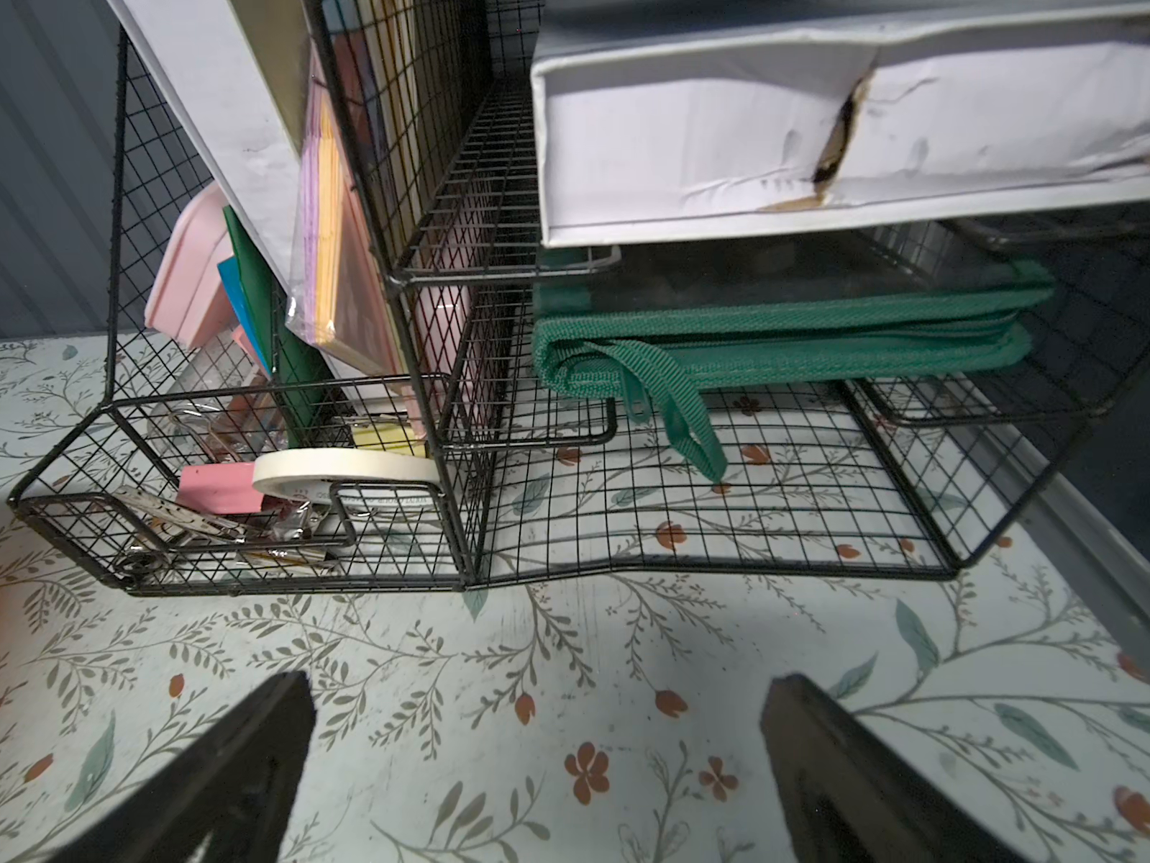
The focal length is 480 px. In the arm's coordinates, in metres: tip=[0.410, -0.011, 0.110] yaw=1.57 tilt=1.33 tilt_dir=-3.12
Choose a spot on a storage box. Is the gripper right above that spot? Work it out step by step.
Storage box: pixel (747, 117)
Spot straight below the gripper: (570, 839)
Offset right in the picture ≈ 0.058 m
Offset up in the picture ≈ 0.102 m
Picture right, in the arm's axes = (cos(yaw), sin(yaw)) = (cos(1.57), sin(1.57)) = (0.001, 1.000)
Picture up, in the arm's axes = (-sin(yaw), cos(yaw)) = (-1.000, 0.001)
Move = offset right × picture right + offset up × picture up = 0.058 × (0.001, 1.000) + 0.102 × (-1.000, 0.001) = (-0.102, 0.058) m
New position = tip + move = (0.410, -0.011) + (-0.102, 0.058) = (0.308, 0.047) m
Distance to move = √((-0.102)² + 0.058²) = 0.117 m
Lined up (within 0.02 m)? 0.117 ≥ 0.02, so no
